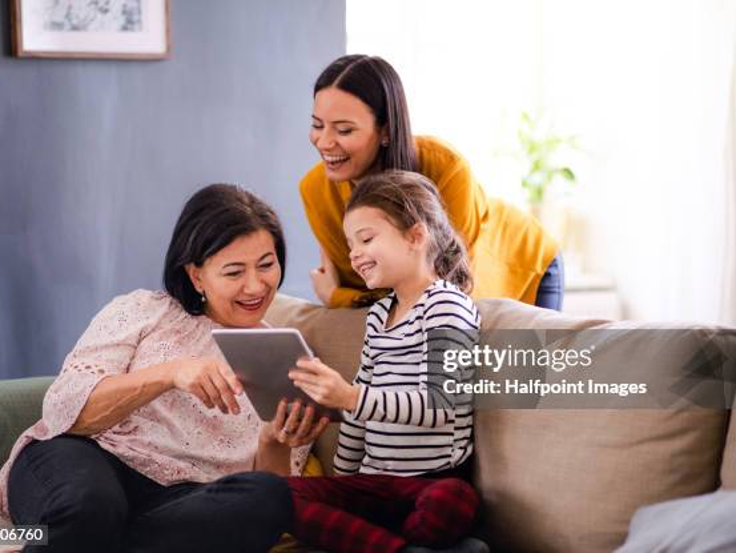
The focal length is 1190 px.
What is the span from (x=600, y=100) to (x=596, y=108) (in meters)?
0.04

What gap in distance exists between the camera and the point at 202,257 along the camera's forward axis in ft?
7.58

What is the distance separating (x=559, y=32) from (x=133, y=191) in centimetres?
249

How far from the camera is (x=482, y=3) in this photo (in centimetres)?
528

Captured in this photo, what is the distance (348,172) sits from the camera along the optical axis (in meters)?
2.57

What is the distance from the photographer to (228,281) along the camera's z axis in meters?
2.31

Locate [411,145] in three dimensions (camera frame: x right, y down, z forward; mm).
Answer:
(96, -286, 2603)

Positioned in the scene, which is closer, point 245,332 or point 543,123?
point 245,332

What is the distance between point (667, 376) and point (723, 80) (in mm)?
3023

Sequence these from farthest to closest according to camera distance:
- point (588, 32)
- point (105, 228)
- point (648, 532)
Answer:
point (588, 32) > point (105, 228) > point (648, 532)

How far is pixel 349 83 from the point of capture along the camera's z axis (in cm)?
255

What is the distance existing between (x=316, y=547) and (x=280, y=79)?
2.08 metres

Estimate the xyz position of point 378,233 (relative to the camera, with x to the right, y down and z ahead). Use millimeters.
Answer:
(20, -80, 2213)

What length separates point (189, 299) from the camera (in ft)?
7.86

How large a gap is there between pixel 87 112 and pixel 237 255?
1.45 metres

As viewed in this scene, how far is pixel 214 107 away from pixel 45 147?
542 millimetres

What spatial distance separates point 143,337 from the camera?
2335 mm

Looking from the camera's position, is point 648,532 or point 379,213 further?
point 379,213

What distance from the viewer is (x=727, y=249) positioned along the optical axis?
456 centimetres

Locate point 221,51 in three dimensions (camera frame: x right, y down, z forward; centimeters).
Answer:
(-46, -71, 372)

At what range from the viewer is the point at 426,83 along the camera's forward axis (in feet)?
17.2

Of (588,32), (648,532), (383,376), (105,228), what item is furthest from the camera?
(588,32)

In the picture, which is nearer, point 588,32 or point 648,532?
point 648,532
